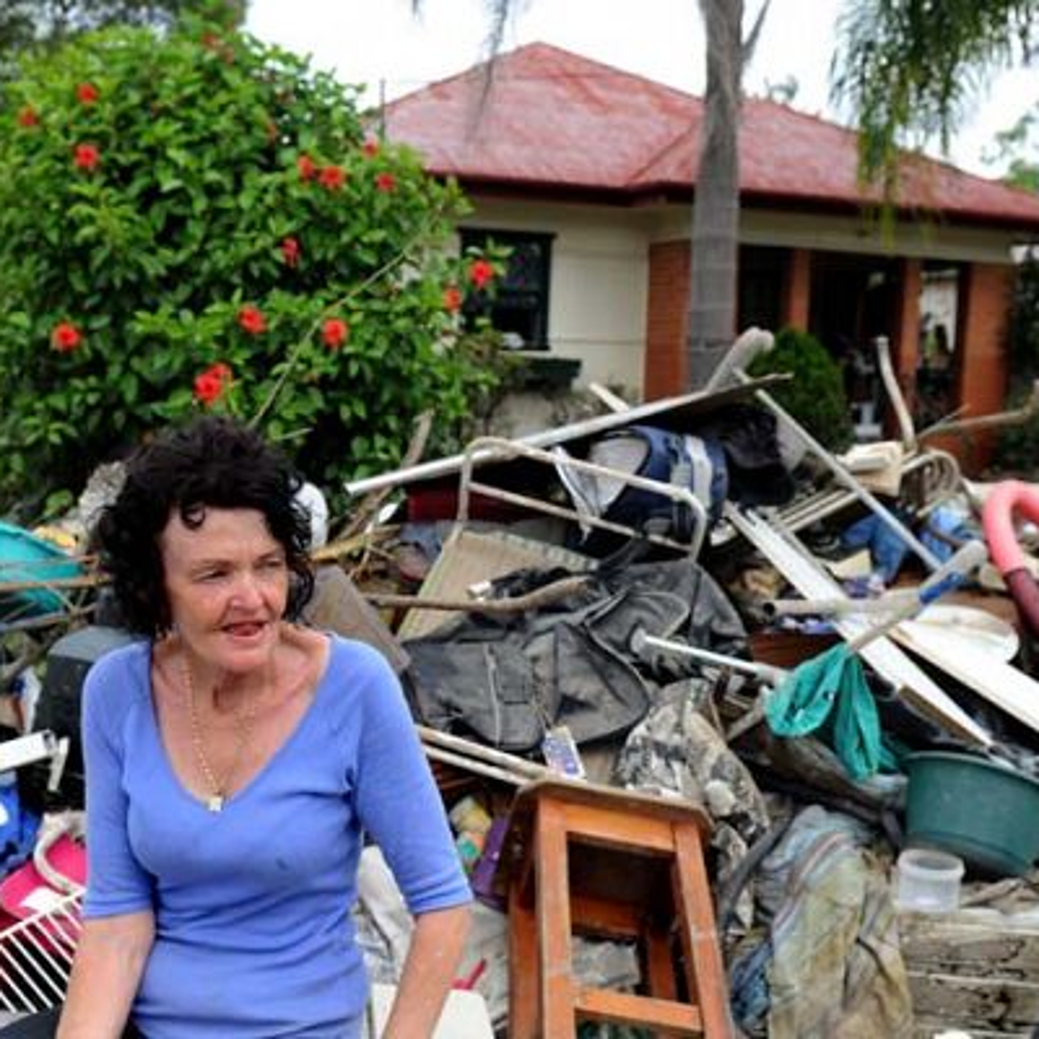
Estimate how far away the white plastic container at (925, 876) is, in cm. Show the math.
Endpoints: (894, 872), (965, 872)
Real size ≈ 19.5 cm
Apparent size = 965 − 894 = 71 px
Focal length ≈ 1250 px
Distance from the camera = focal length × real size / apparent size = 1250 × 19.5 / 71 = 343.3 cm
